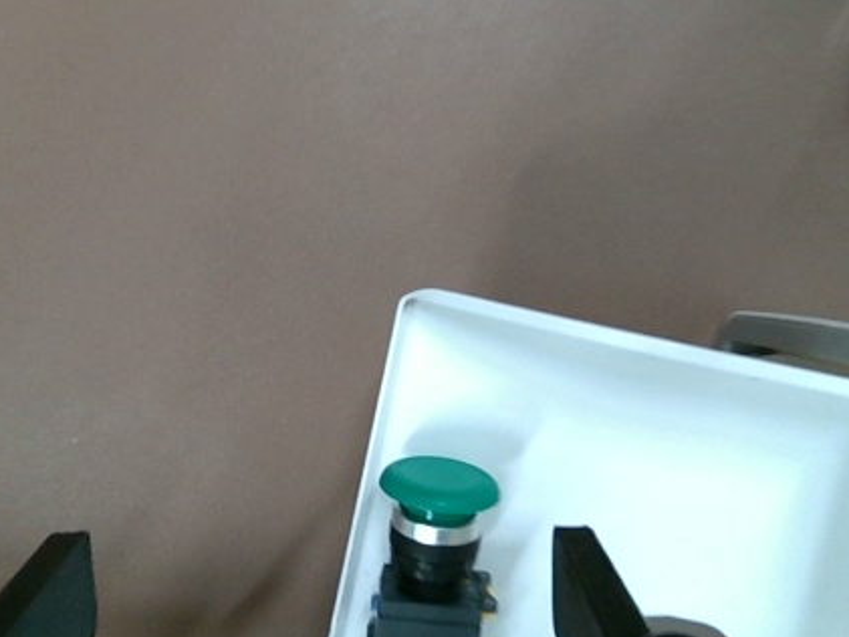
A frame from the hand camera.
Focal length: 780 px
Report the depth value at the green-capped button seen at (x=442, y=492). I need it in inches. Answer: 9.4
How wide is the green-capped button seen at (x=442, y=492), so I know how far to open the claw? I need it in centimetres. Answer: 3.7
